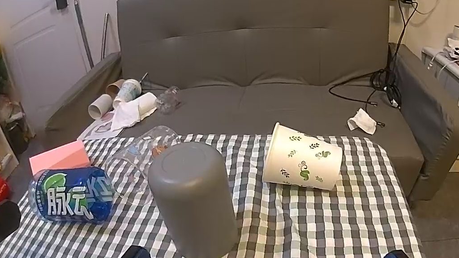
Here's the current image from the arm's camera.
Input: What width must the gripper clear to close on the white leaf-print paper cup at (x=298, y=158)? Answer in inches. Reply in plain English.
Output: Probably around 2.2 in.
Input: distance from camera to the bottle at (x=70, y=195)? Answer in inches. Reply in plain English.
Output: About 10.3 in from the camera.
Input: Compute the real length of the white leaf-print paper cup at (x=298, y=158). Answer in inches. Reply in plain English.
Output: It measures roughly 3.2 in.
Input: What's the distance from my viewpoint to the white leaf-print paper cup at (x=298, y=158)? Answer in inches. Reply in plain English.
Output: I'd say 11.7 in.
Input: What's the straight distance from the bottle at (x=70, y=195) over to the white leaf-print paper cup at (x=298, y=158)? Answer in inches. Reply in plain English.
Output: Looks like 10.6 in.
